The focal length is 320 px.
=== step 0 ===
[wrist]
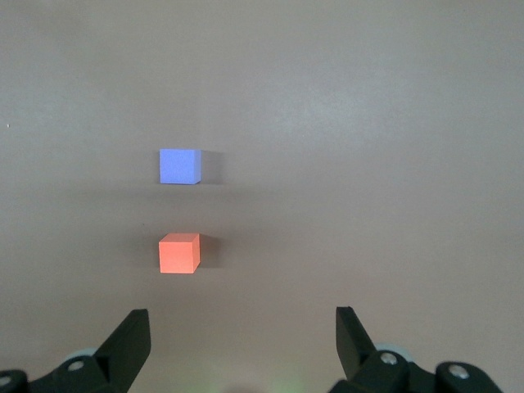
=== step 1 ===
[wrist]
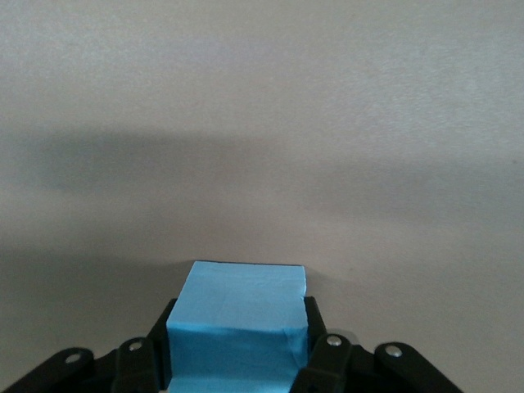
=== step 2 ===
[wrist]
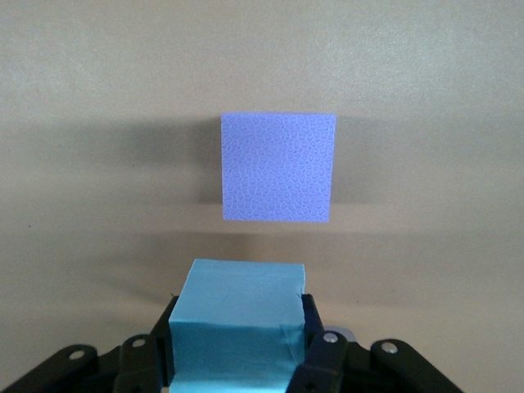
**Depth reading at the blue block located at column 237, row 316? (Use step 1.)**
roughly 132 millimetres

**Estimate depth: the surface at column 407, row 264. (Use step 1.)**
roughly 179 millimetres

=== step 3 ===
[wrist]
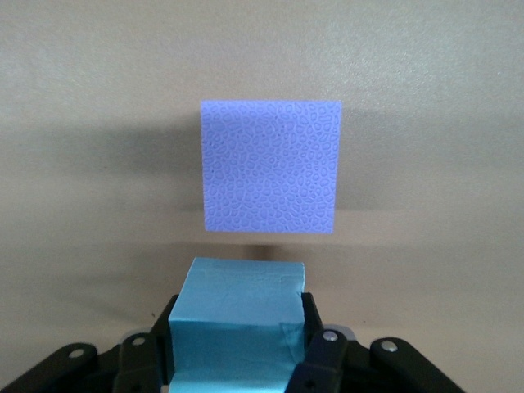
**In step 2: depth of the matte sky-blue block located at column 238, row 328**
roughly 131 millimetres

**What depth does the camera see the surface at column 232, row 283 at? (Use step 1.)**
roughly 157 millimetres

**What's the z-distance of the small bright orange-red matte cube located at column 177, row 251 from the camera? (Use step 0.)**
roughly 582 millimetres

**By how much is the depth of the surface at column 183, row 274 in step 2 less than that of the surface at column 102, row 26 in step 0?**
314 millimetres

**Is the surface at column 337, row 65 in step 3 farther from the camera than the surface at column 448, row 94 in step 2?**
no

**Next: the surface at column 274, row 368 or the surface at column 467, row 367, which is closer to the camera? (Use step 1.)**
the surface at column 274, row 368

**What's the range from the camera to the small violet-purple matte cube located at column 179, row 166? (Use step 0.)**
roughly 553 millimetres

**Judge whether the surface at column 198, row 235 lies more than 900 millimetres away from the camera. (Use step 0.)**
no

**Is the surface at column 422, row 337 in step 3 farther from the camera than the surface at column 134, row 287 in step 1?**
yes

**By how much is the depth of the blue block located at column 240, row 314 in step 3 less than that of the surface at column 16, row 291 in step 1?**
49 millimetres

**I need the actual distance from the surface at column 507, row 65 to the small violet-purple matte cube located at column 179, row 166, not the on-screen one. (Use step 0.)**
roughly 615 millimetres

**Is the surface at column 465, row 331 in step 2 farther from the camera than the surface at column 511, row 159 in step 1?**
yes

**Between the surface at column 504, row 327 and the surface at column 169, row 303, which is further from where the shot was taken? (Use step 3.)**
the surface at column 504, row 327

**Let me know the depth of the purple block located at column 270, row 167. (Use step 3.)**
roughly 139 millimetres

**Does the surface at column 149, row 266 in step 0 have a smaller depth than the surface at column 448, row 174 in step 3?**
no

